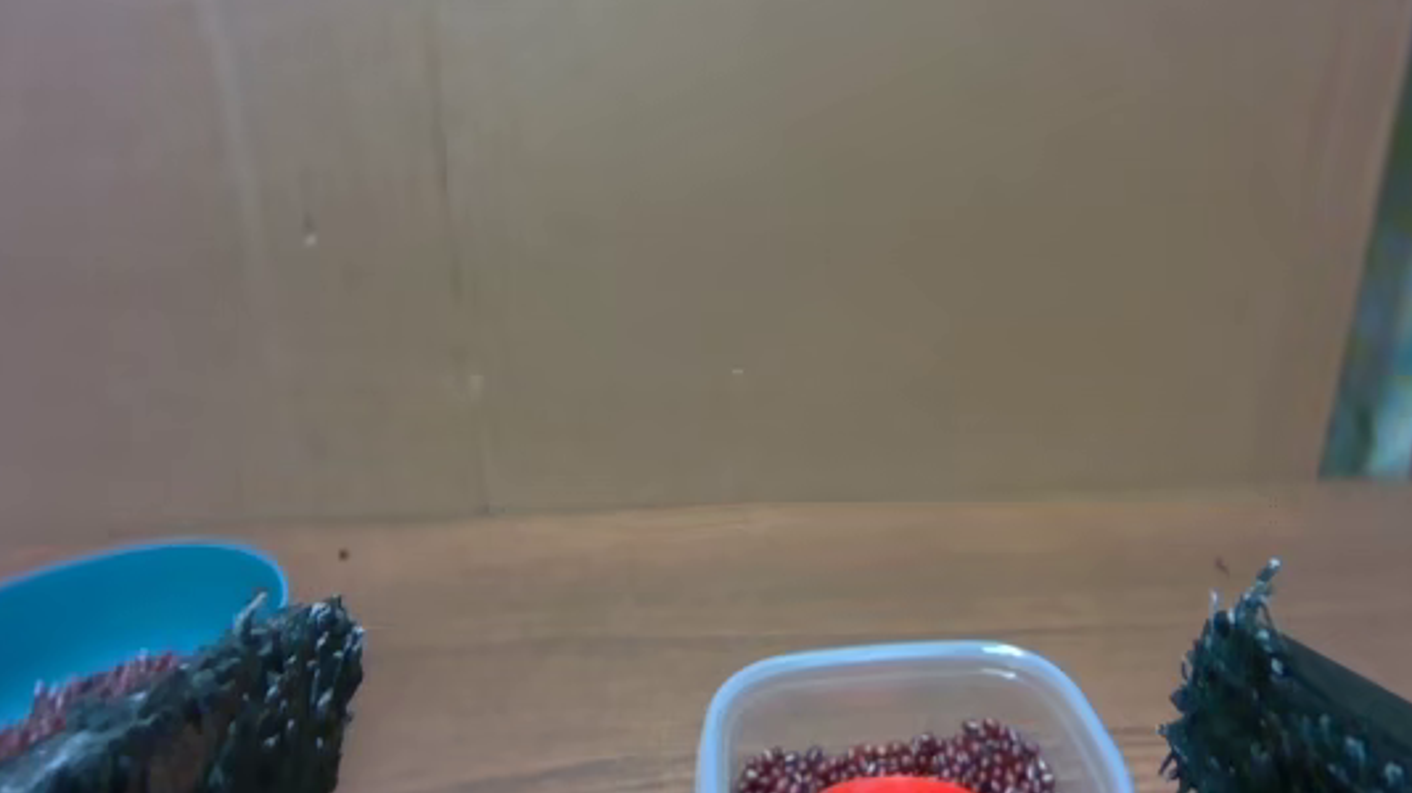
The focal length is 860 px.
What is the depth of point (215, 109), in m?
0.553
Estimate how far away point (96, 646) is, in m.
0.412
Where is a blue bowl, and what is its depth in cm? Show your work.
Position in the image: (154, 596)
Opposite edges: (68, 565), (112, 664)
Size in the image = √((112 − 68)² + (664 − 565)²) = 108 px
Real size ≈ 5.3 cm
Distance from the camera = focal length × real size / size in the image = 860 × 5.3 / 108 = 42.2 cm
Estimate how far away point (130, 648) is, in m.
0.418
